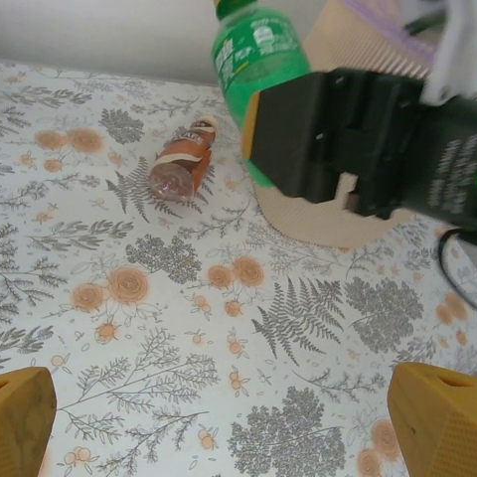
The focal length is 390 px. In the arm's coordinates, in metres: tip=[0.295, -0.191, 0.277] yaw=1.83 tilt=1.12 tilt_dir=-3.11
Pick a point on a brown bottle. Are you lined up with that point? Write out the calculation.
Brown bottle: pixel (180, 160)
Spot straight below the gripper: (78, 475)
Gap right in the image ≈ 0.044 m
Gap up in the image ≈ 0.294 m
Image right, in the arm's axes = (cos(yaw), sin(yaw)) = (cos(1.83), sin(1.83)) = (-0.256, 0.967)
Image up, in the arm's axes = (-sin(yaw), cos(yaw)) = (-0.967, -0.256)
Move = gap right * image right + gap up * image up = 0.044 * (-0.256, 0.967) + 0.294 * (-0.967, -0.256) = (-0.296, -0.033) m
Goal = tip + move = (0.295, -0.191) + (-0.296, -0.033) = (-0.001, -0.224) m
Distance to move = sqrt((-0.296)^2 + (-0.033)^2) = 0.298 m
Lined up (within 0.02 m)? 0.298 >= 0.02, so no
